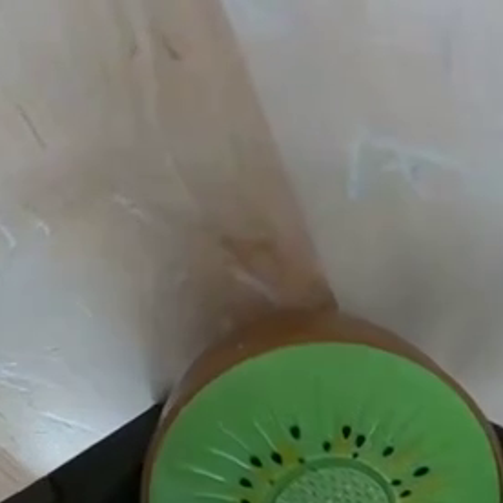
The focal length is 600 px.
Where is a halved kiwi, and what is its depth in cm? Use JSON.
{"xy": [327, 487], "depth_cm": 7.8}
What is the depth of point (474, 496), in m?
0.079
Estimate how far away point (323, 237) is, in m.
0.088
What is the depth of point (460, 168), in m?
0.083
